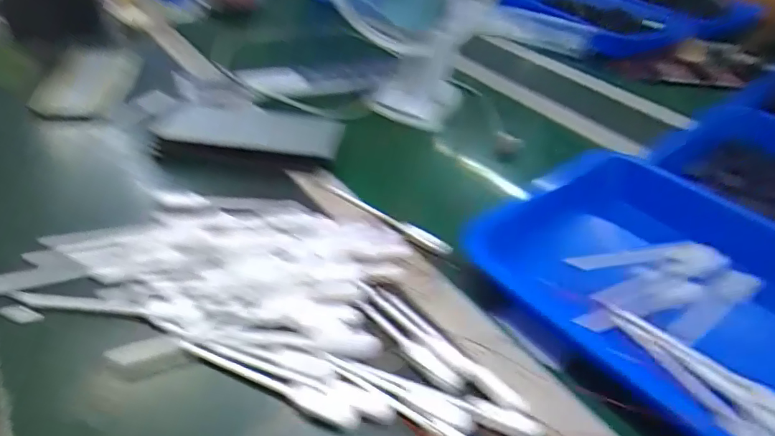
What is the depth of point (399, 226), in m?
0.514
